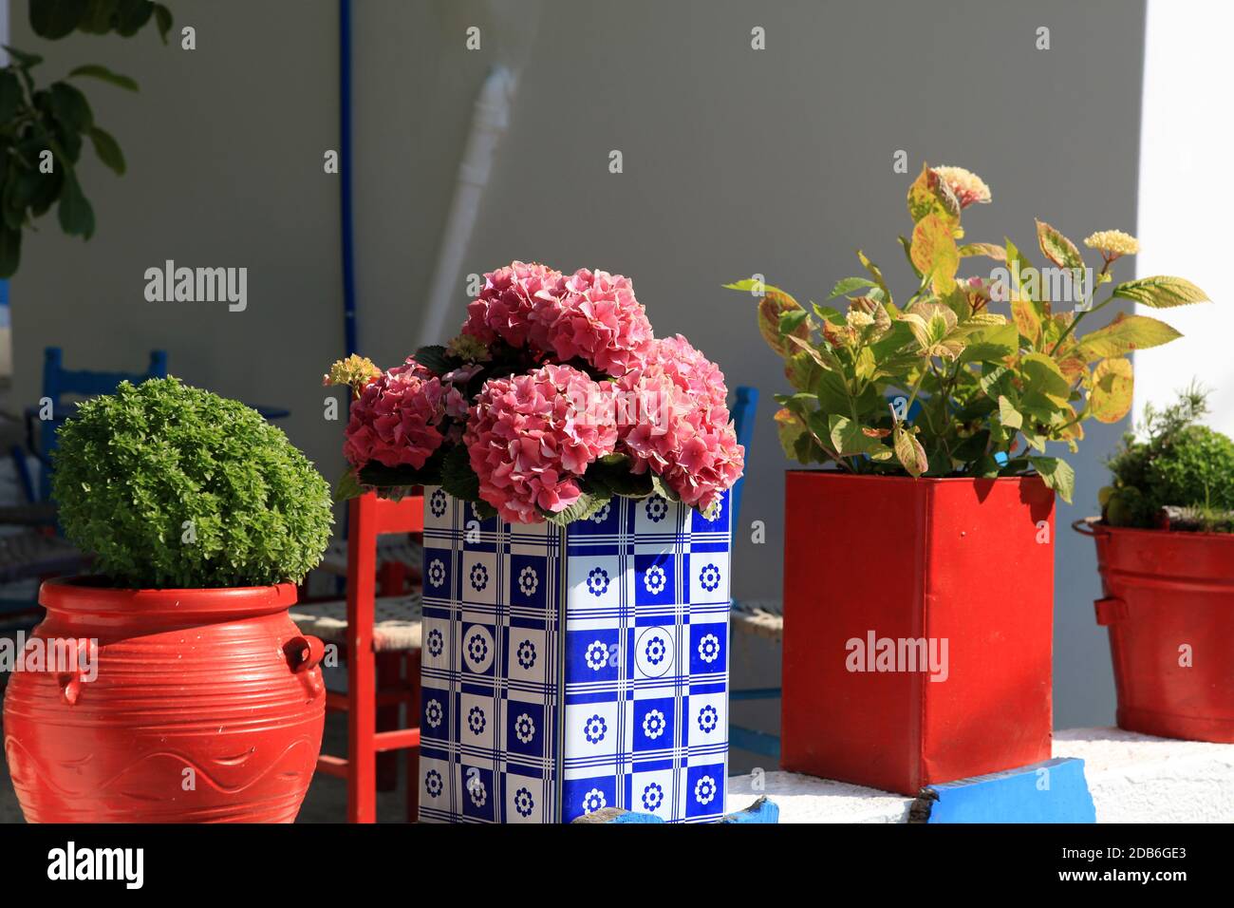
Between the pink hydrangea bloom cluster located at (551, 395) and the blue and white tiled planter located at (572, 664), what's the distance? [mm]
about 258 millimeters
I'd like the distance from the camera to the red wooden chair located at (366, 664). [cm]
about 336.9 centimeters
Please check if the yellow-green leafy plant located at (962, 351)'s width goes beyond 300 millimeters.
yep
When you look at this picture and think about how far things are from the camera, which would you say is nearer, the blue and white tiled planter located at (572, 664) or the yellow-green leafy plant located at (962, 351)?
the blue and white tiled planter
